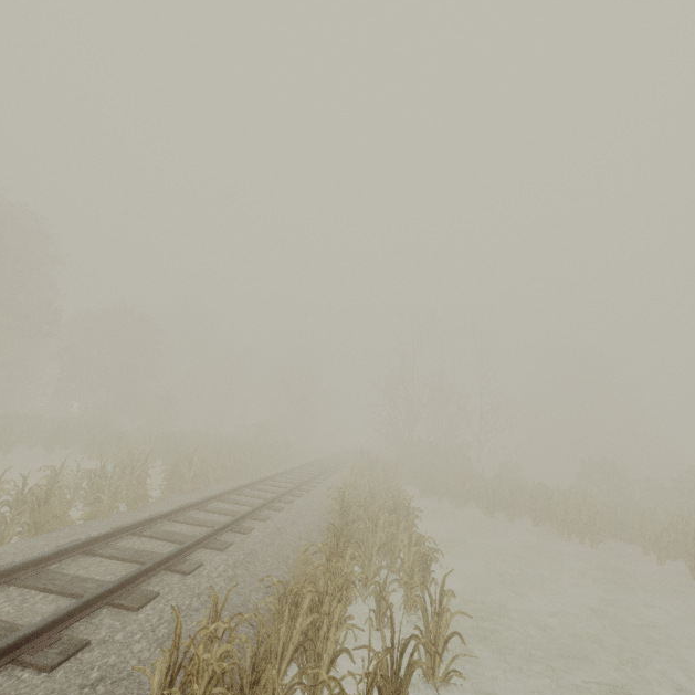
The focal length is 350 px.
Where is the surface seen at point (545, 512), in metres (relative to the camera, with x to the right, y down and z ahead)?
(9.59, 8.04, 17.08)

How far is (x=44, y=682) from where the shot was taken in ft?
11.0

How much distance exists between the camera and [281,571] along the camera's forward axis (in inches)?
270

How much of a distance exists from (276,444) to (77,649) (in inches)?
898

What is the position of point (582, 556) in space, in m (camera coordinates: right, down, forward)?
(8.78, 7.84, 13.12)

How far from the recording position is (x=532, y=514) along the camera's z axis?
1650cm

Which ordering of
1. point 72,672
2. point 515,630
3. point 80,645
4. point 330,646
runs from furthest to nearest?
point 515,630 > point 330,646 > point 80,645 > point 72,672

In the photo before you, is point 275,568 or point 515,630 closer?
point 275,568

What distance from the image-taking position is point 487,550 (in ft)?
41.4

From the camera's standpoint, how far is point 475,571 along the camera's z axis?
10560mm

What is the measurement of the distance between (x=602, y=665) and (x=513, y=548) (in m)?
6.91

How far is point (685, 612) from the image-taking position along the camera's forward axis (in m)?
9.31

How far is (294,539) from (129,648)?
503 centimetres

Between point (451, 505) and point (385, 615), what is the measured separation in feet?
47.6

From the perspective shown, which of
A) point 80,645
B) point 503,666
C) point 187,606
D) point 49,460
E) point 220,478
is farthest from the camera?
point 49,460

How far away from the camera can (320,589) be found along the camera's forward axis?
6.26 metres

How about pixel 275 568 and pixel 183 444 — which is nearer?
pixel 275 568

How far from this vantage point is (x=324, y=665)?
4.46 meters

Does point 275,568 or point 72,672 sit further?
point 275,568

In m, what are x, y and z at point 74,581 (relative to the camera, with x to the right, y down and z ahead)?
(-3.92, 3.38, 5.08)
